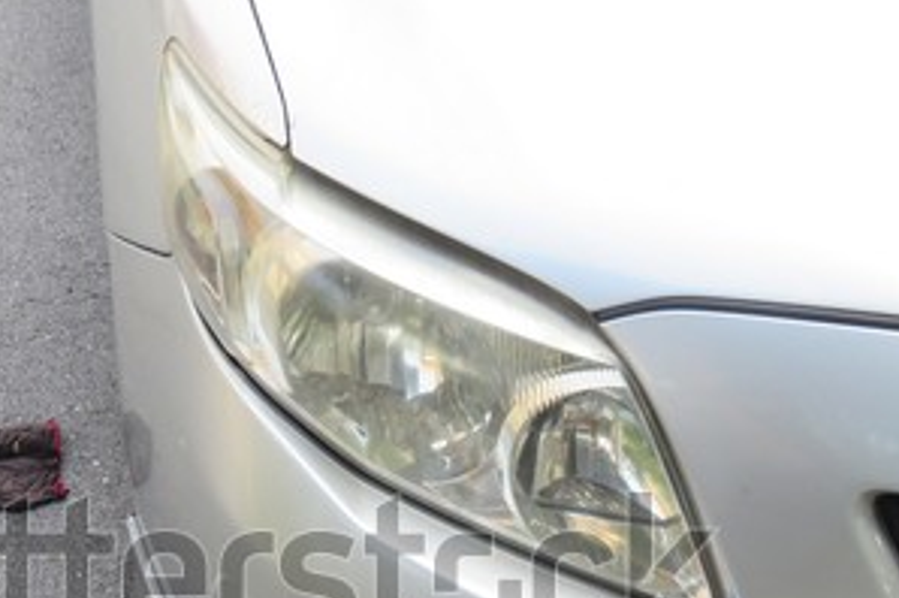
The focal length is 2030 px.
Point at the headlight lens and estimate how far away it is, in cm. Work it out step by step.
Position in the image: (423, 360)
Edges: (164, 149), (713, 590)
Apparent size = √((713 - 164)² + (590 - 149)²) = 704 px
True size ≈ 55.8 cm
Distance from the camera = focal length × true size / apparent size = 2030 × 55.8 / 704 = 160.9 cm
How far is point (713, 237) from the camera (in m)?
1.507
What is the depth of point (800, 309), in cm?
148.2
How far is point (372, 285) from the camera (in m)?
1.618
